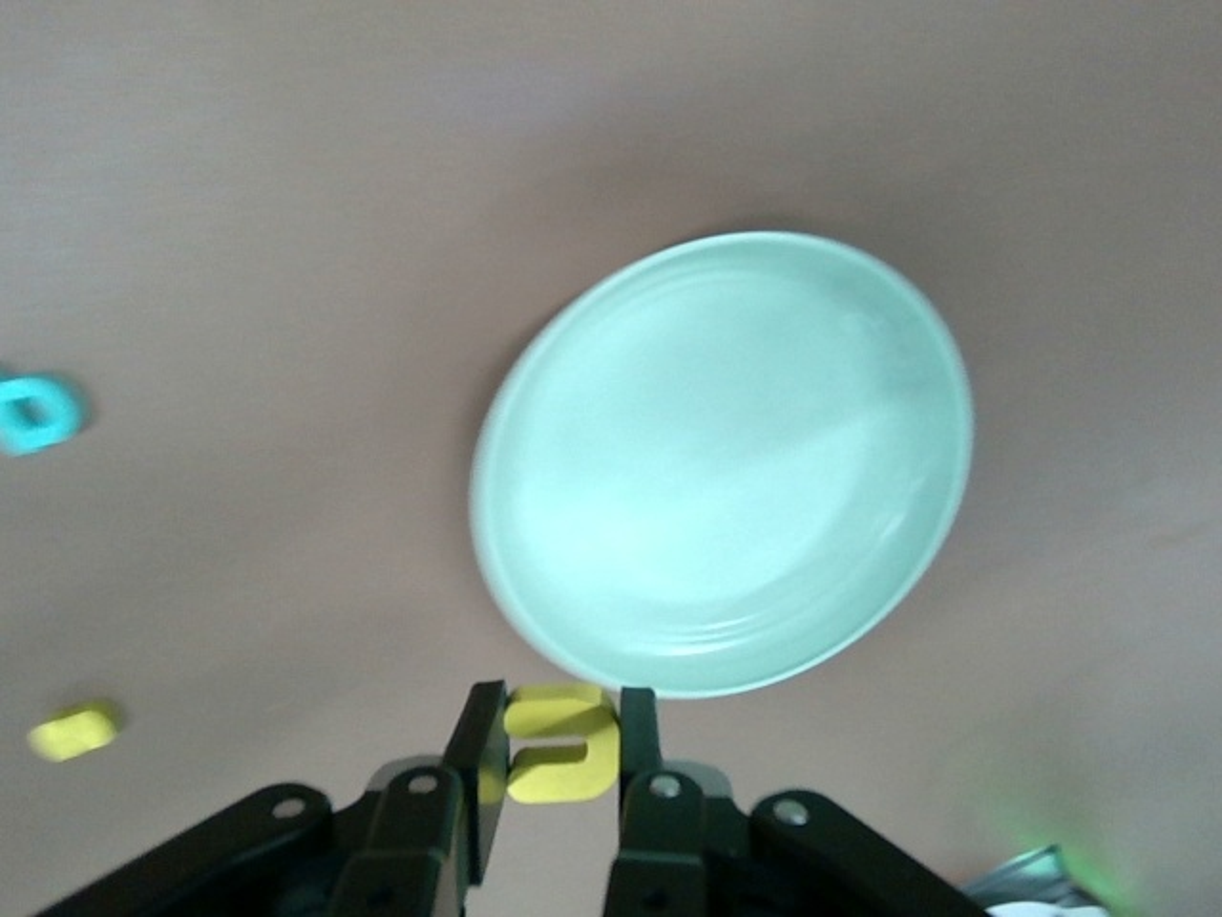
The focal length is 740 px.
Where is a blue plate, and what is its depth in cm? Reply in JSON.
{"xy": [722, 457], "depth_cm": 30.5}
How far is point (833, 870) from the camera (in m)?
0.097
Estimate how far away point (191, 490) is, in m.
0.272
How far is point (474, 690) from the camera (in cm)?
15.3
